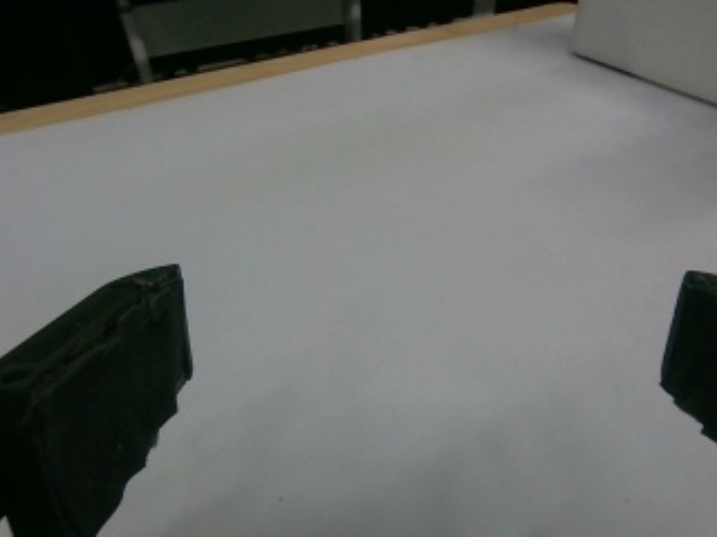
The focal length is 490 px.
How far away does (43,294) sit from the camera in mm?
226

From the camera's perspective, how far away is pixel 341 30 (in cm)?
184.0

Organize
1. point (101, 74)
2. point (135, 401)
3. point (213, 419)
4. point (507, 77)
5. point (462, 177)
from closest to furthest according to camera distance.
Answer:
point (135, 401) < point (213, 419) < point (462, 177) < point (507, 77) < point (101, 74)

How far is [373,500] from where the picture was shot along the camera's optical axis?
15.3cm

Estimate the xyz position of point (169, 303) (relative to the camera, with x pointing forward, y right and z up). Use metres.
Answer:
(0.084, -0.032, -0.006)

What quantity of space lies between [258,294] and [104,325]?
15.2 cm

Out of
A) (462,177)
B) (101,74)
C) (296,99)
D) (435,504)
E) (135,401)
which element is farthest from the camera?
(101,74)

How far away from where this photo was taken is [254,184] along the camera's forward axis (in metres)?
0.291

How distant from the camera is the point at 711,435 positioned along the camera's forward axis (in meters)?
0.077

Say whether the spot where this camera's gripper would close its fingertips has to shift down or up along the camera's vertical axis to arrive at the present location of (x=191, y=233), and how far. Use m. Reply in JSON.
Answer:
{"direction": "up", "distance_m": 0.026}

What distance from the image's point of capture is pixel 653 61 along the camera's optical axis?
0.385 meters

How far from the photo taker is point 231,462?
0.164 m

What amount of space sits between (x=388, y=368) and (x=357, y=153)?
17.0cm

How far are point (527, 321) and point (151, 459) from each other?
0.153 metres

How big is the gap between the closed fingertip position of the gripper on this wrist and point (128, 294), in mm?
62

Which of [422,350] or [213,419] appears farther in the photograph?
[422,350]

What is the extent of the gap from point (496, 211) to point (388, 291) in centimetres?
8.7

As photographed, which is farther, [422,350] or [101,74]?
[101,74]

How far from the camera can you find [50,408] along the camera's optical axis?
6.0 cm

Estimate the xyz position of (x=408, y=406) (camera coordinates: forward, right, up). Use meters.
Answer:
(0.177, 0.019, -0.050)

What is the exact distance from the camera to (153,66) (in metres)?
1.595

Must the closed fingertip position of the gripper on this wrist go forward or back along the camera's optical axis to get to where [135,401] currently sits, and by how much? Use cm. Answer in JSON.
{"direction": "back", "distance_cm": 3.7}

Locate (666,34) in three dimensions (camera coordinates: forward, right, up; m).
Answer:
(0.368, 0.242, 0.184)

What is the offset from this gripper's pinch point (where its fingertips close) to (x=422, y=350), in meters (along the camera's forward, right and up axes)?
(0.083, 0.011, -0.026)

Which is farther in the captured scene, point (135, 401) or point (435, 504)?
point (435, 504)

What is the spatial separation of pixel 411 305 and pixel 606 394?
0.085 m

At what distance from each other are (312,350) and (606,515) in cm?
11.7
